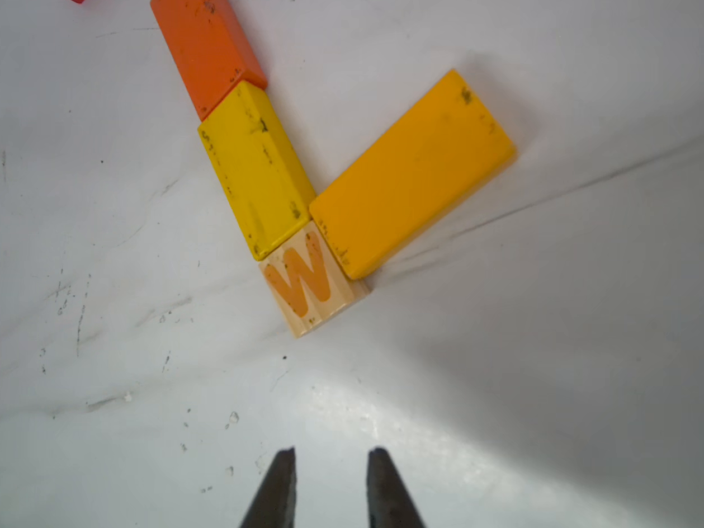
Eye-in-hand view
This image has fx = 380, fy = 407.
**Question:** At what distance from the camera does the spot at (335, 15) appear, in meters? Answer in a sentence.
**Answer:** The spot at (335, 15) has a depth from the camera of 0.137 metres.

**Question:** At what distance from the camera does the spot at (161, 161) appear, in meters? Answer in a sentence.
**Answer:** The spot at (161, 161) has a depth from the camera of 0.178 metres.

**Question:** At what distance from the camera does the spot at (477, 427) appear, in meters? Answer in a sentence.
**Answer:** The spot at (477, 427) has a depth from the camera of 0.124 metres.

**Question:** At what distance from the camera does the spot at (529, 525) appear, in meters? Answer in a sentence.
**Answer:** The spot at (529, 525) has a depth from the camera of 0.119 metres.

